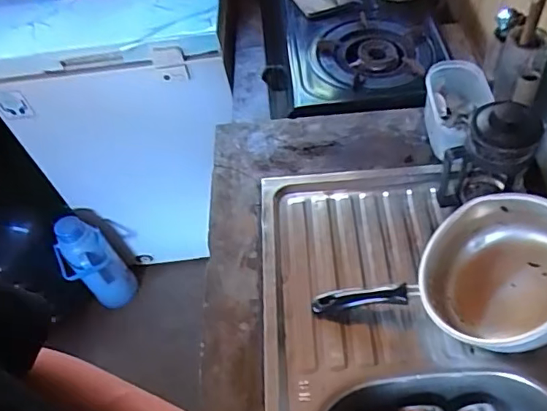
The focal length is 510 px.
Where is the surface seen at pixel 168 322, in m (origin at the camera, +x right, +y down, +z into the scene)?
(-0.346, 0.398, 1.713)

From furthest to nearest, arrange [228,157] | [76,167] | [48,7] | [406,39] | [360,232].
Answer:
[76,167] > [48,7] > [406,39] > [228,157] > [360,232]

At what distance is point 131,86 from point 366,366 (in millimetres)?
903

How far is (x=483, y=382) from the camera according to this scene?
597mm

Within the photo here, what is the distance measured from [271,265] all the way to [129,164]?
0.884 meters

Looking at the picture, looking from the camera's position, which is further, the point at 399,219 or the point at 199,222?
the point at 199,222

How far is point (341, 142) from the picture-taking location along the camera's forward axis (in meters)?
0.886

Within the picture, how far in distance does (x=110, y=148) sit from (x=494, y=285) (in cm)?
110.8

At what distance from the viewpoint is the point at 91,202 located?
161.5cm

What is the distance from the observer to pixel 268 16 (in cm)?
149.1

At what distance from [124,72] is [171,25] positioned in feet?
0.496

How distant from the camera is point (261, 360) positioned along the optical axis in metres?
0.627

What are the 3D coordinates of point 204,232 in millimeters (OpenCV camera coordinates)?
(-222, 95, 1704)

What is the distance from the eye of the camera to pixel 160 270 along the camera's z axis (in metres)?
1.853

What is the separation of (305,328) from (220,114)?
76.2cm

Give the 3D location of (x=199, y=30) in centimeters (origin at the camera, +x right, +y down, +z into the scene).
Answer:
(-15.6, -38.1, 117.8)

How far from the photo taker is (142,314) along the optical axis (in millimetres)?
1746

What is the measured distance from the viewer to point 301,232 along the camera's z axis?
756mm

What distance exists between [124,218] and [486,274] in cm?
126.0

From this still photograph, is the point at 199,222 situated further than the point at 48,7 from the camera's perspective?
Yes

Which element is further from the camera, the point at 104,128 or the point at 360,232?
the point at 104,128

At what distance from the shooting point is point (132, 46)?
1171mm

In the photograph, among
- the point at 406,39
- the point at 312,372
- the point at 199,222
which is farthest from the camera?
the point at 199,222
